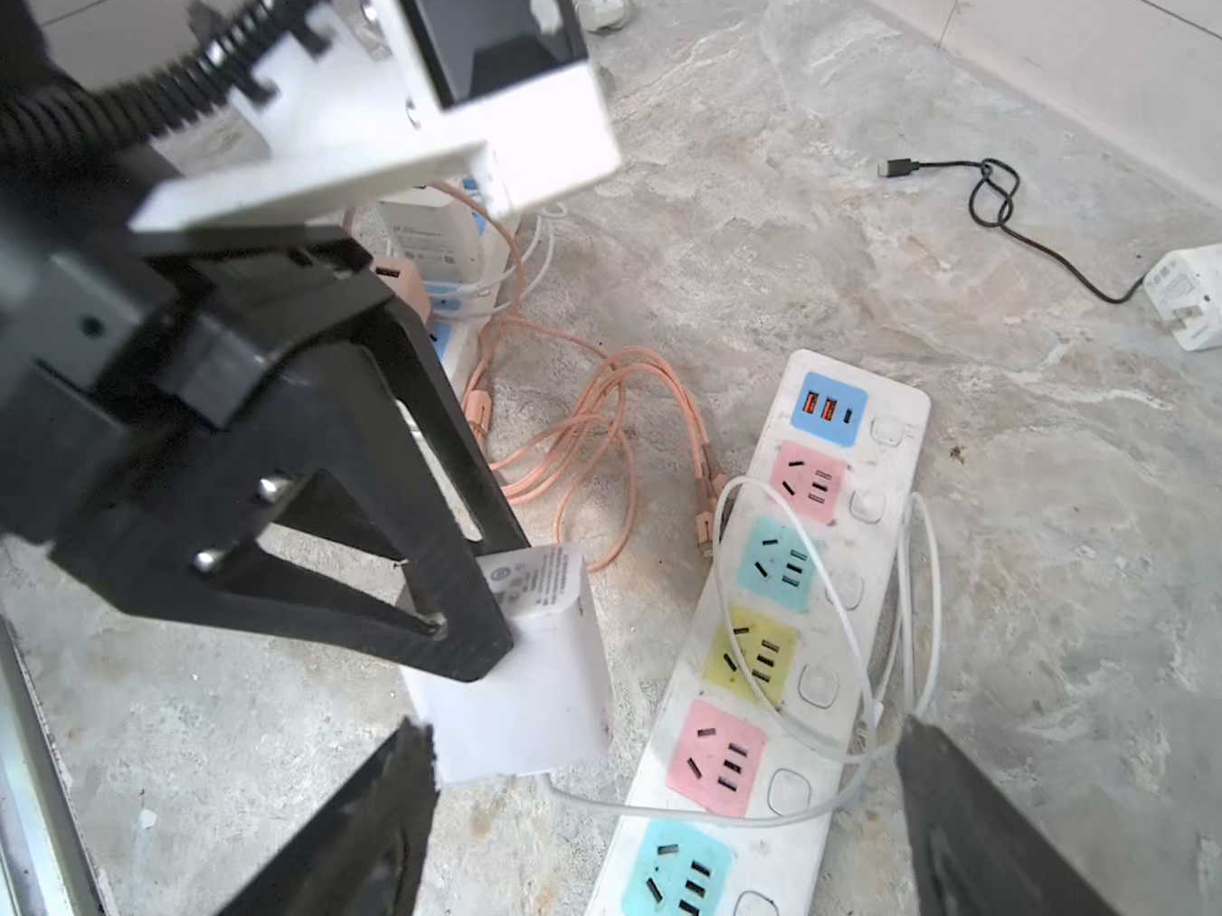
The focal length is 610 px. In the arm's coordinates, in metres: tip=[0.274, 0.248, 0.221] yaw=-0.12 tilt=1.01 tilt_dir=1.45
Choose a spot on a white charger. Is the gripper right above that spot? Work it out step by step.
White charger: pixel (523, 722)
Going straight down, the gripper lands at: (658, 792)
Offset right in the image ≈ -0.036 m
Offset up in the image ≈ 0.014 m
Image right, in the arm's axes = (cos(yaw), sin(yaw)) = (cos(-0.12), sin(-0.12)) = (0.993, -0.120)
Image up, in the arm's axes = (-sin(yaw), cos(yaw)) = (0.120, 0.993)
Move = offset right · image right + offset up · image up = -0.036 · (0.993, -0.120) + 0.014 · (0.120, 0.993) = (-0.034, 0.018) m
Target = tip + move = (0.274, 0.248) + (-0.034, 0.018) = (0.240, 0.266) m
Length of the move = √((-0.034)² + 0.018²) = 0.038 m
Lined up (within 0.02 m)? 0.038 ≥ 0.02, so no
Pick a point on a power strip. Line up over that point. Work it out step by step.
Power strip: pixel (842, 435)
Going straight down, the gripper lands at: (658, 792)
Offset right in the image ≈ 0.097 m
Offset up in the image ≈ 0.149 m
Image right, in the arm's axes = (cos(yaw), sin(yaw)) = (cos(-0.12), sin(-0.12)) = (0.993, -0.120)
Image up, in the arm's axes = (-sin(yaw), cos(yaw)) = (0.120, 0.993)
Move = offset right · image right + offset up · image up = 0.097 · (0.993, -0.120) + 0.149 · (0.120, 0.993) = (0.114, 0.136) m
Target = tip + move = (0.274, 0.248) + (0.114, 0.136) = (0.388, 0.384) m
Length of the move = √(0.114² + 0.136²) = 0.177 m
Lined up already (within 0.02 m)? 0.177 ≥ 0.02, so no
